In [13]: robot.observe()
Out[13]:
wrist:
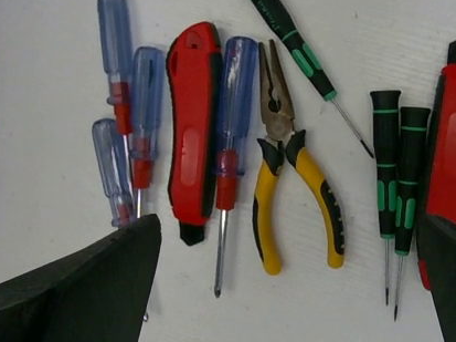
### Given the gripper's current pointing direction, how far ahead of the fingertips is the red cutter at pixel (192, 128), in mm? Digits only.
134

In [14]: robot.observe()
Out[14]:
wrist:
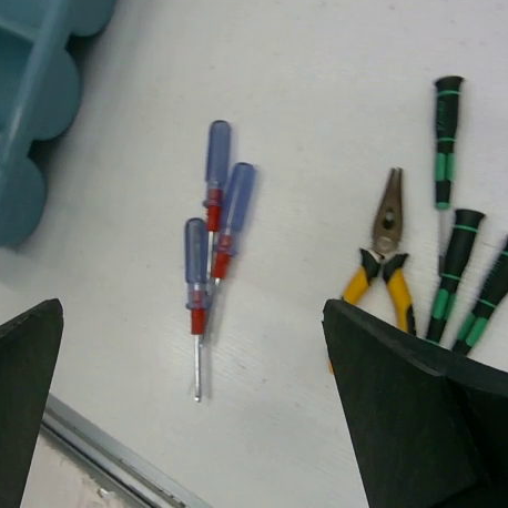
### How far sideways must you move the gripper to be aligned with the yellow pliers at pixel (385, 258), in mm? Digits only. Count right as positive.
+142

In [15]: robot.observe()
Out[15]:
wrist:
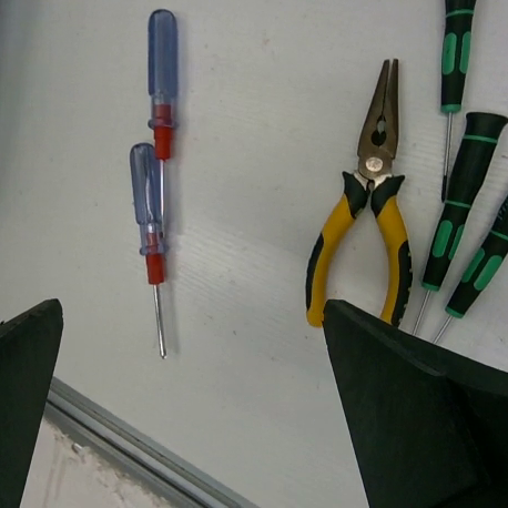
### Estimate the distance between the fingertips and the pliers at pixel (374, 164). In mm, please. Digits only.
159

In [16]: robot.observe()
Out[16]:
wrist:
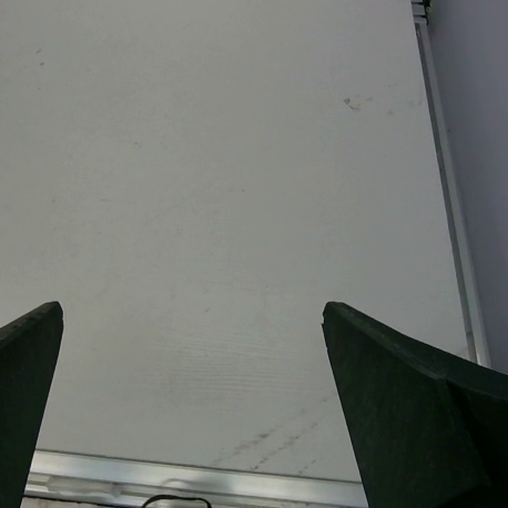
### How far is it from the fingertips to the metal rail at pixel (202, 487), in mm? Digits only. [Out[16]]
312

